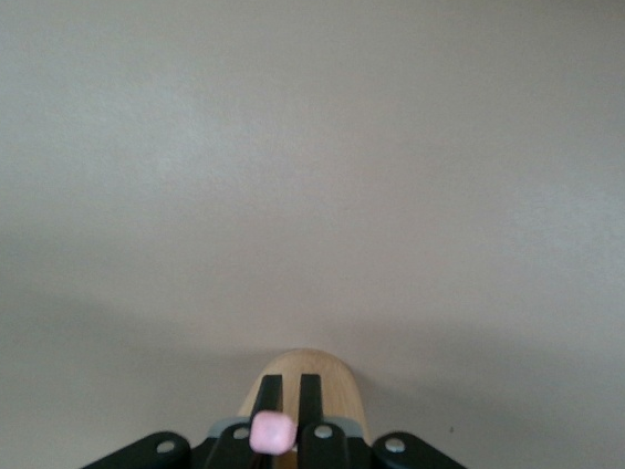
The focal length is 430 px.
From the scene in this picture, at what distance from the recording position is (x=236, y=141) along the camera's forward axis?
30.4 cm

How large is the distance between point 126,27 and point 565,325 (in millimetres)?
374

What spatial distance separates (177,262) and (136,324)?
0.181ft

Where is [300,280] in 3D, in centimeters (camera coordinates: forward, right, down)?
(30.4, -0.8, 3.3)

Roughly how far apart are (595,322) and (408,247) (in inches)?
5.58

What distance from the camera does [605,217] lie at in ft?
0.948

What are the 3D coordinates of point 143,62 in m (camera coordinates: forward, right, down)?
(0.306, -0.119, -0.121)

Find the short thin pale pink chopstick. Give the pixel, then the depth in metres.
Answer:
(272, 434), 0.115 metres

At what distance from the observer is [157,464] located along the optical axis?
0.334 ft

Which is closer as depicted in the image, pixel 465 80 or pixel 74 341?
pixel 465 80

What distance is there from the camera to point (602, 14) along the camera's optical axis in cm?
28.5

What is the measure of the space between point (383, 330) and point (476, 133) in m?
0.151

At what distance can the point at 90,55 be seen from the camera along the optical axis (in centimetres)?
30.8

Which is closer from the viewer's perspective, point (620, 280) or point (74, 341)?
point (620, 280)

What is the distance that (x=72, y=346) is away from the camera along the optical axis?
31.5cm

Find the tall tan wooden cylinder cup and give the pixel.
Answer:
[327, 392]

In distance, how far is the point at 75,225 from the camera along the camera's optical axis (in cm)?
31.2

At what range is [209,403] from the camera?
1.016 ft
